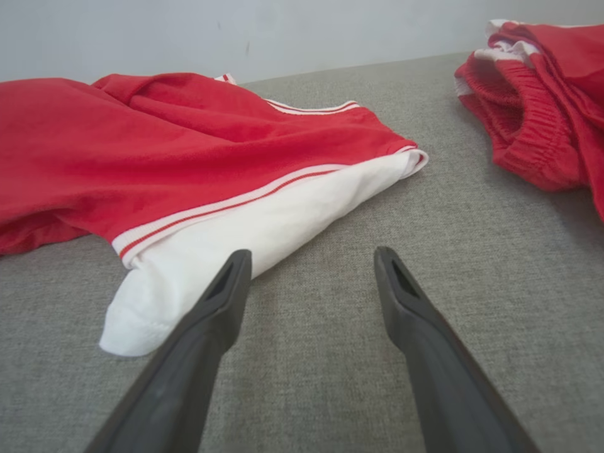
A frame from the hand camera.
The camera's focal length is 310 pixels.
> Which one is less deep in the scene, point (51, 308) or point (214, 112)?
Options: point (51, 308) | point (214, 112)
point (51, 308)
> I want to know how far point (193, 211) is from the camera.
Options: 3.8 in | 8.8 in | 5.8 in | 13.4 in
5.8 in
> Pick the farther one: point (535, 402) or point (267, 153).
Options: point (535, 402) | point (267, 153)
point (267, 153)
> Along the viewing direction, how far away is point (512, 93)?
Options: 6.0 in | 3.7 in | 9.5 in
6.0 in
> Find the real distance, not the image one, between point (51, 308) and point (193, 211).
Options: 0.7 in | 7.0 in | 1.4 in | 3.2 in
3.2 in
> depth from camera for point (531, 89)
Options: 3.5 in | 5.3 in
5.3 in
